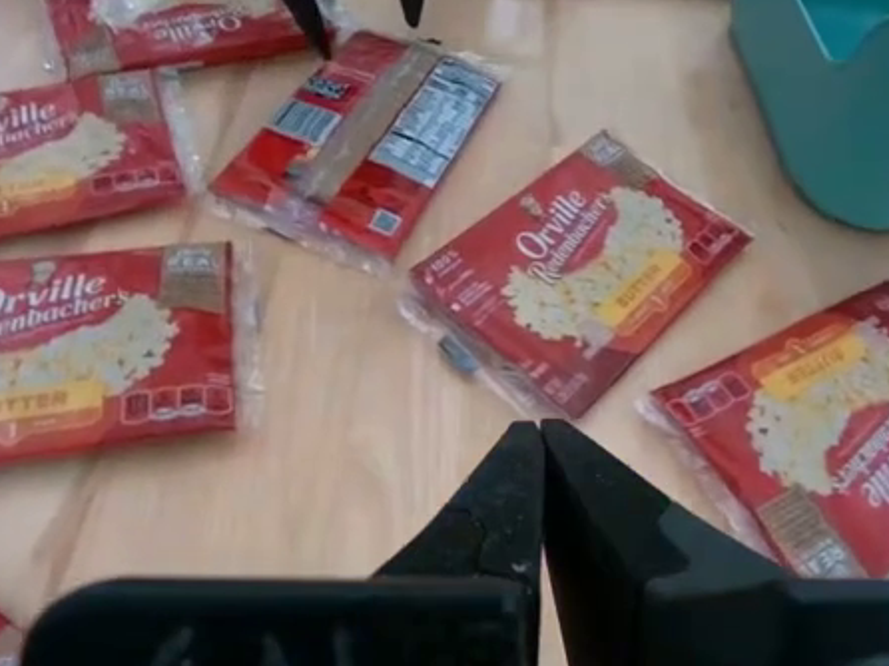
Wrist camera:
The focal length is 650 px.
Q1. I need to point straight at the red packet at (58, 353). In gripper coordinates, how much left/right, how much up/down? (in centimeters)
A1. left: 17.9, then down: 4.3

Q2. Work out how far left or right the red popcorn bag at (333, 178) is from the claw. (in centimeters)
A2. left: 8.3

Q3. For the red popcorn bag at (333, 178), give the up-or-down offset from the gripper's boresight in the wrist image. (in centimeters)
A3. up: 1.3

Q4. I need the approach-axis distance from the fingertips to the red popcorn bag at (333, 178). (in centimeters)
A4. 24.9

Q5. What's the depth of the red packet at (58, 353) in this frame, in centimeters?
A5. 25.9

